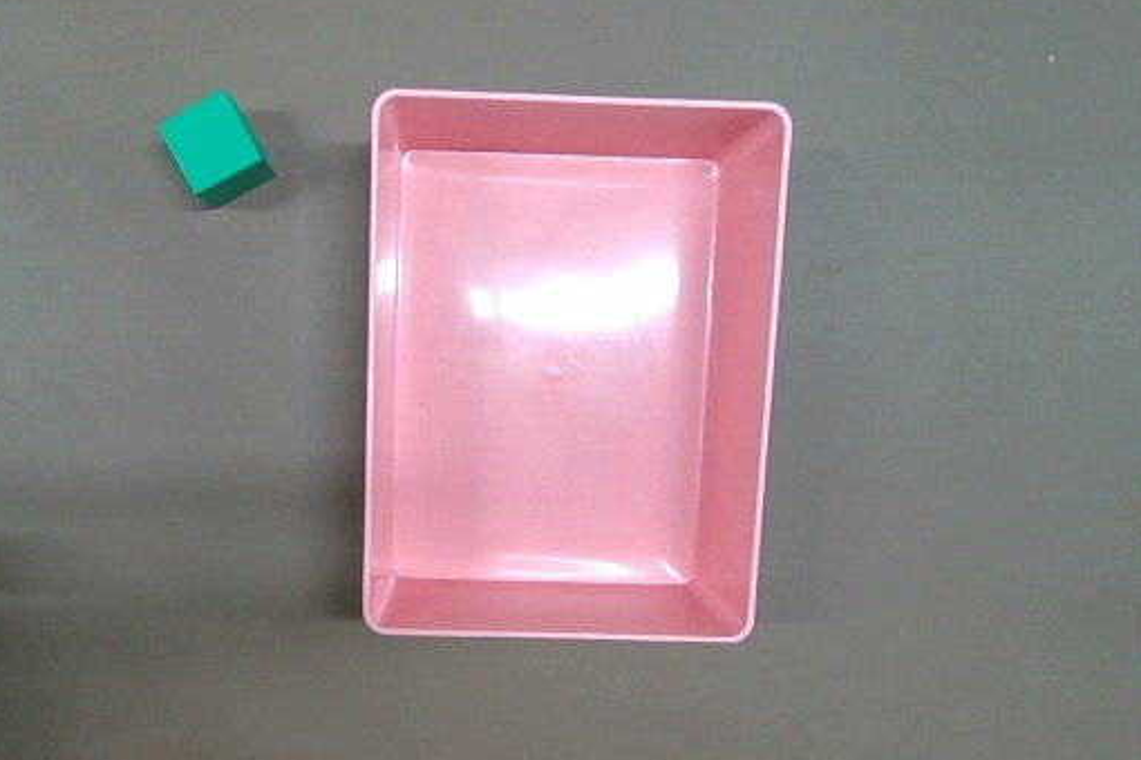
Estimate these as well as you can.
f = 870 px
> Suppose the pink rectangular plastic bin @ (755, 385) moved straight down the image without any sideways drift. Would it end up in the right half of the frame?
Yes.
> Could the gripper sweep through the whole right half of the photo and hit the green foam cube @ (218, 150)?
No.
